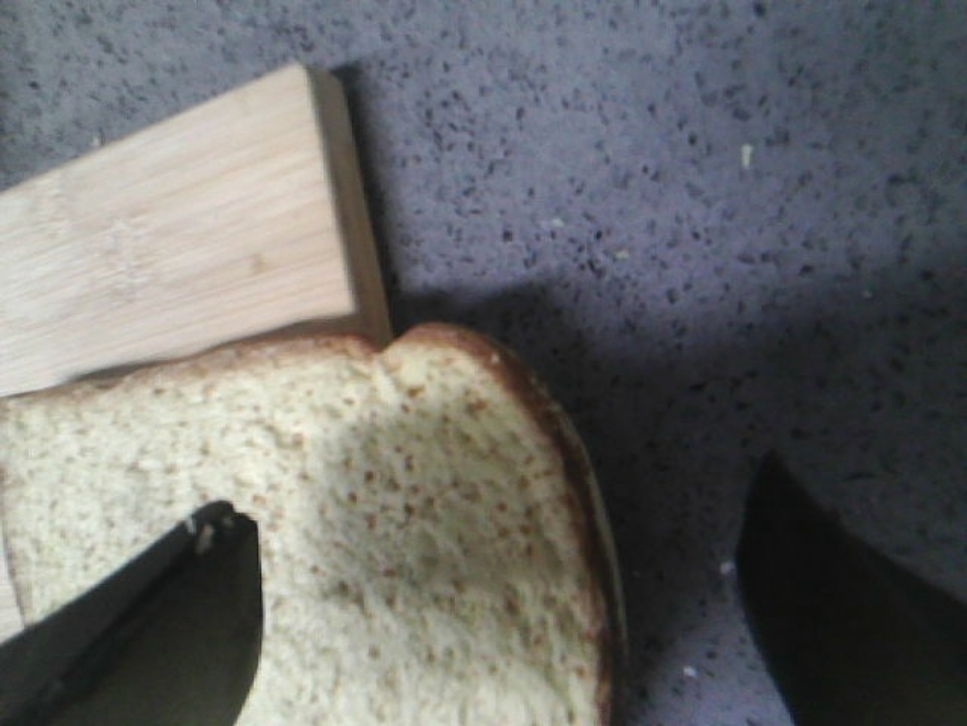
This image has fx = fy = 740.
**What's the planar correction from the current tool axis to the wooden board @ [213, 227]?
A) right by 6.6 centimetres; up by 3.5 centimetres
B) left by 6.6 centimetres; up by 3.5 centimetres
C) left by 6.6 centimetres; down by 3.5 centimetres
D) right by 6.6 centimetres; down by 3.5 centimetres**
B

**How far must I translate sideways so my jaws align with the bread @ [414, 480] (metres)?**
Left by 0.015 metres

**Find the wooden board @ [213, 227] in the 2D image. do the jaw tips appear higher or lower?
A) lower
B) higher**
A

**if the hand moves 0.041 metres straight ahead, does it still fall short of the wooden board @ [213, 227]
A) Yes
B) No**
A

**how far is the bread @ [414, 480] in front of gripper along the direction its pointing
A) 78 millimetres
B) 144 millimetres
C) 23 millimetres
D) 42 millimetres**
C

